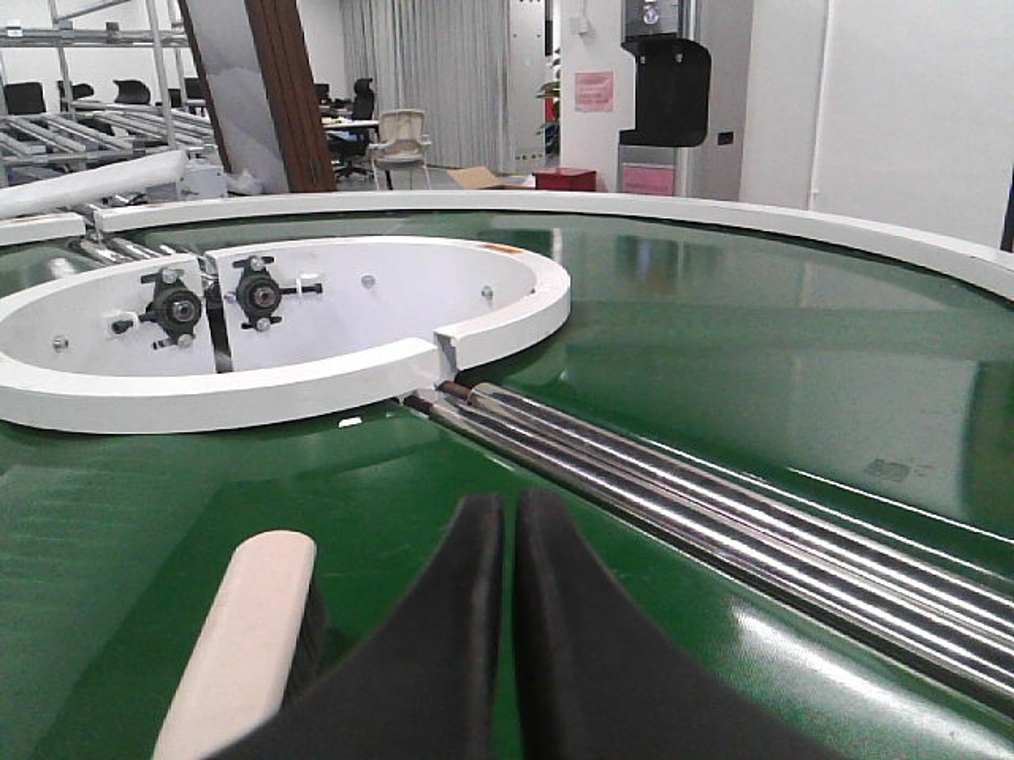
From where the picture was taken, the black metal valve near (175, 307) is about 101 cm away.
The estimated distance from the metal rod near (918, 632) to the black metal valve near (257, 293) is 92 cm.
